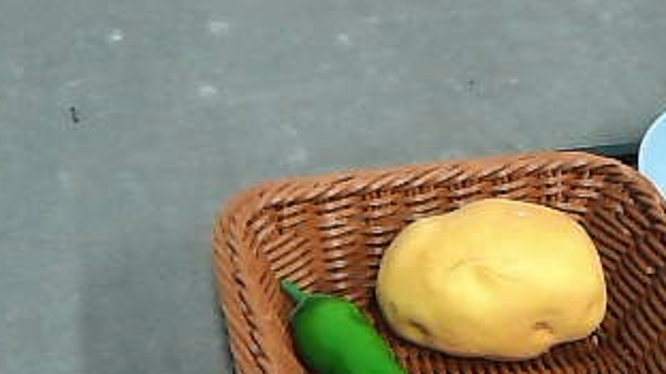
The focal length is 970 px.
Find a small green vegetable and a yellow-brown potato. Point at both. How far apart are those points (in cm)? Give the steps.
Small green vegetable: at (340, 345), depth ≈ 37.3 cm
Yellow-brown potato: at (496, 276), depth ≈ 36.5 cm
Difference across the image ≈ 6.4 cm
Depth difference = 37.3 - 36.5 = 0.8 cm
Distance = √(difference across the image² + depth difference²) = √(6.4² + 0.8²) = 6.4 cm
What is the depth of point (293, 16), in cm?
63.1
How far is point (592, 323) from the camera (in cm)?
37.9
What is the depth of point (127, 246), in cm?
46.9
